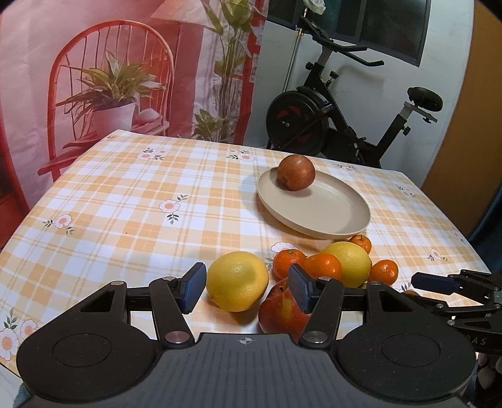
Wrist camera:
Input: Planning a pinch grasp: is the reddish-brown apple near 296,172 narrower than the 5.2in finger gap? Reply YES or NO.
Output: YES
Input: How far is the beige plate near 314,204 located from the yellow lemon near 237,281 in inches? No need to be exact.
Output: 9in
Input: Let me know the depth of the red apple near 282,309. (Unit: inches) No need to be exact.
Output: 7in
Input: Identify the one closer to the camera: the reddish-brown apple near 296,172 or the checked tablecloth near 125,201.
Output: The checked tablecloth
